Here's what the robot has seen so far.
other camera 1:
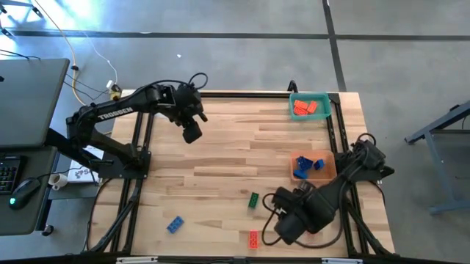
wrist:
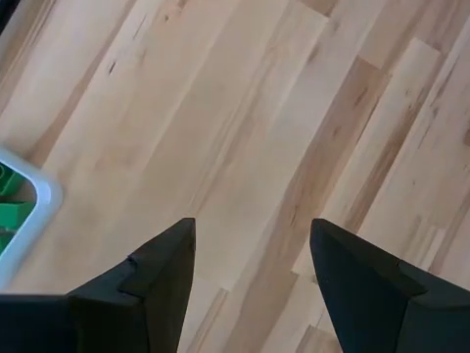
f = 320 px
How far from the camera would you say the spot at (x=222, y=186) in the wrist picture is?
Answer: 320 mm
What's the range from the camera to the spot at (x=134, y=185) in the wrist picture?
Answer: 312 mm
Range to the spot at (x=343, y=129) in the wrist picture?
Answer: 332 mm
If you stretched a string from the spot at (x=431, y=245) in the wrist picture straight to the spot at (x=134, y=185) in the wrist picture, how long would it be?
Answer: 317 mm
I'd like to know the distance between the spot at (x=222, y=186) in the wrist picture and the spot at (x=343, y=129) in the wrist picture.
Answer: 139 mm
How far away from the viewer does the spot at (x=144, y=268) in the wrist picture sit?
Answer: 69 mm
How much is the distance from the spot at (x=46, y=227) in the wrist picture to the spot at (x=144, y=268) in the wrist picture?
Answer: 287 mm
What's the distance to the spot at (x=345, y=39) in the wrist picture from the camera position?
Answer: 334 mm
